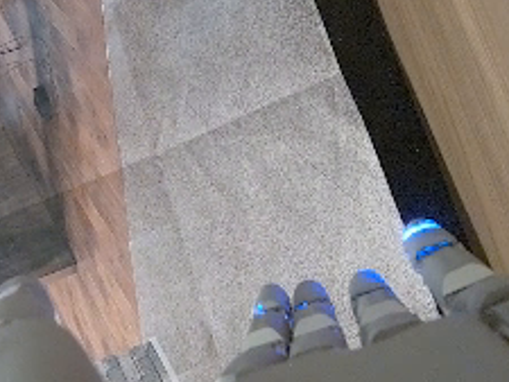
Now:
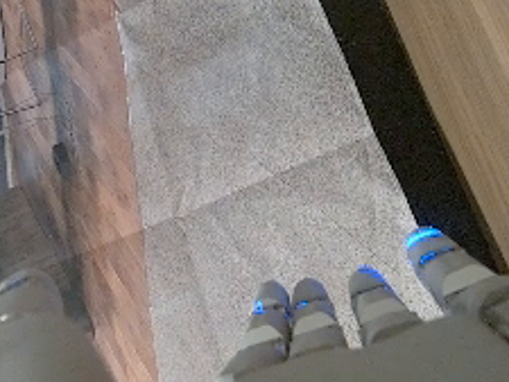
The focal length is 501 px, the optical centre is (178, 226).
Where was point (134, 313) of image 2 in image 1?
[115, 246]
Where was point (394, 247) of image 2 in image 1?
[357, 179]
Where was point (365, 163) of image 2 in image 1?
[332, 102]
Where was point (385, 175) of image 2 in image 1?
[350, 112]
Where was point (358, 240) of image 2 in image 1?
[324, 174]
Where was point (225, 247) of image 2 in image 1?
[199, 183]
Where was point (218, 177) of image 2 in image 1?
[193, 116]
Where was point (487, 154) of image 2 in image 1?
[442, 89]
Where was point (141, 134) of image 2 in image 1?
[119, 75]
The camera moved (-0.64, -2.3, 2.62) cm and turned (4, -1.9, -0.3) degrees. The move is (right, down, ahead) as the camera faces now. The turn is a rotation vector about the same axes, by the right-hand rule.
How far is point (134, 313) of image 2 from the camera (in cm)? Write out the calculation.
Same point in image 1: (115, 246)
Lens distortion: small, but non-square pixels can throw off triangulation
Depth ≈ 48.5 cm
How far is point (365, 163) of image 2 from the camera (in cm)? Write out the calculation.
Same point in image 1: (332, 102)
Lens distortion: small, but non-square pixels can throw off triangulation
Depth ≈ 44.8 cm
